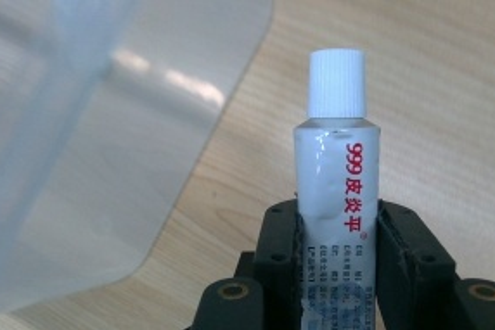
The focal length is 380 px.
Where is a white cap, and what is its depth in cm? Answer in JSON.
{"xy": [338, 64], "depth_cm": 9.2}
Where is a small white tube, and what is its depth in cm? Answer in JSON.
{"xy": [338, 145], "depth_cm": 8.9}
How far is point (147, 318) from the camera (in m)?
0.180
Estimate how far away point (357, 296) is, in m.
0.094
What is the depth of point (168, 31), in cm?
18.7
